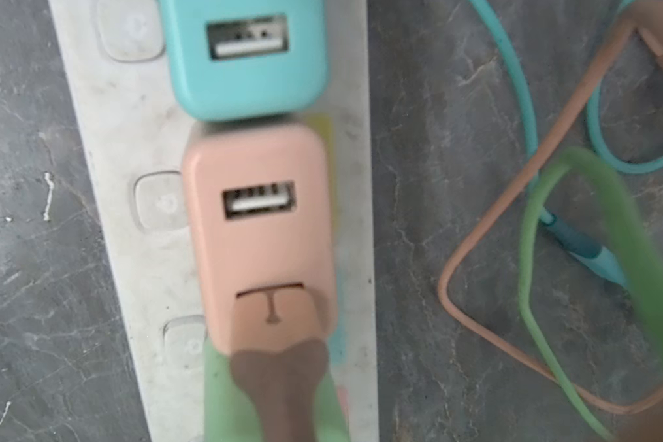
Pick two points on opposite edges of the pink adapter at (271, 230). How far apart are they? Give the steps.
True size ≈ 2.4 cm
Endpoints: (193, 243), (331, 221)
Size in pixels = √((331 - 193)² + (243 - 221)²) = 140 px
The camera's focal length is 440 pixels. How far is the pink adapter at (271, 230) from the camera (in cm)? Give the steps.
Distance from the camera = focal length · true size / size in pixels = 440 · 2.4 / 140 = 7.5 cm
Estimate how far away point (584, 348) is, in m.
0.20
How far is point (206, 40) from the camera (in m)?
0.07
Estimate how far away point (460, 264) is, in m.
0.17
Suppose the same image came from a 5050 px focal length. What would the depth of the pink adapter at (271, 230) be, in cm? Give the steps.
Distance from the camera = focal length · true size / size in pixels = 5050 · 2.4 / 140 = 86.6 cm
